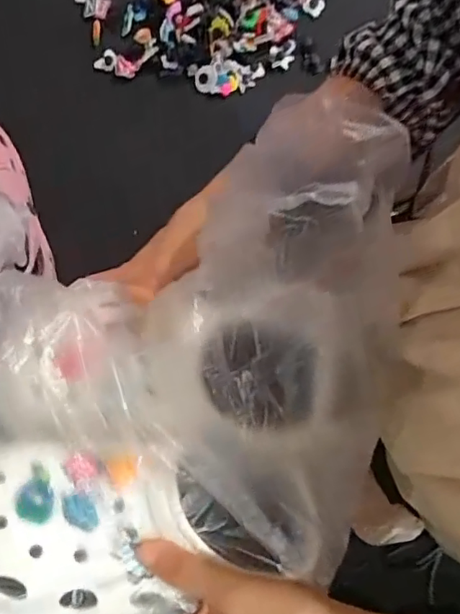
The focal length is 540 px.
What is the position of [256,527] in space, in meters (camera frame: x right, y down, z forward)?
(0.014, 0.127, 0.300)

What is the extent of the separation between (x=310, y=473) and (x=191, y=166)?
0.521 m

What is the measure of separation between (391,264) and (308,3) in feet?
1.761

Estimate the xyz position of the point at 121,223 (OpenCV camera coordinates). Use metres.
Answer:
(-0.155, -0.108, 0.756)

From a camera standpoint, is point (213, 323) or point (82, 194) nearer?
point (213, 323)

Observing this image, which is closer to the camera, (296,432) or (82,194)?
(296,432)

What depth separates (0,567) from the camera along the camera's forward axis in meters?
0.256

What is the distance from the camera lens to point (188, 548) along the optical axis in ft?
0.960

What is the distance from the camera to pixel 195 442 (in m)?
0.304

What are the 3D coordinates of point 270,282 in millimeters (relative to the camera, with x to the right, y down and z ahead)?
(22, -11, 369)

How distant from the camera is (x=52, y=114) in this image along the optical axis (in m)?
0.696

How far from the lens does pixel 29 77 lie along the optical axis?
701mm

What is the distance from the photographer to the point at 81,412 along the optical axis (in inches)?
12.89

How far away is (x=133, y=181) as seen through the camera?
742mm

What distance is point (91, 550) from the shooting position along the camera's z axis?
0.278 metres

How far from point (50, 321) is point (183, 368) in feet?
0.305

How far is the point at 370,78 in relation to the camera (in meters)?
0.417

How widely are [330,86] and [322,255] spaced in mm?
127

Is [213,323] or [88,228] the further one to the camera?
[88,228]

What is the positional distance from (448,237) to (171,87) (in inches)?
19.85

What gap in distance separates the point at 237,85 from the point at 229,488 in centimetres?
56.1
